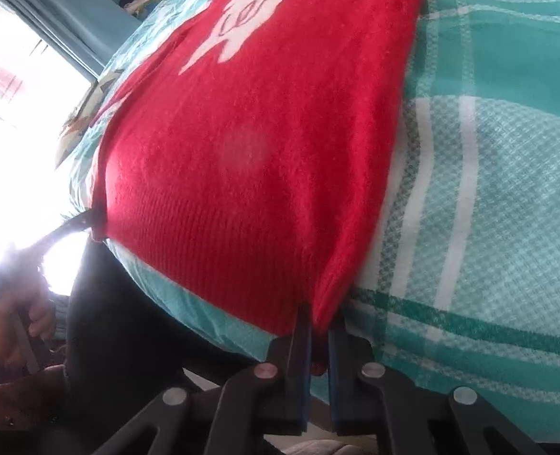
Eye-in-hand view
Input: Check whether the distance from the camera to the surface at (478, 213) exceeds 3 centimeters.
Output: yep
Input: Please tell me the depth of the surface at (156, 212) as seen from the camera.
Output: 16.3 centimeters
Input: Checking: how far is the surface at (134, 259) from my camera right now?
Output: 19.3 centimeters
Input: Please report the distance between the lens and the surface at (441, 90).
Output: 8.5 centimeters
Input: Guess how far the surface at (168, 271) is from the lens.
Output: 15.2 centimeters
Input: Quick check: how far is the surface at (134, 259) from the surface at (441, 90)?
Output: 20.7 centimeters
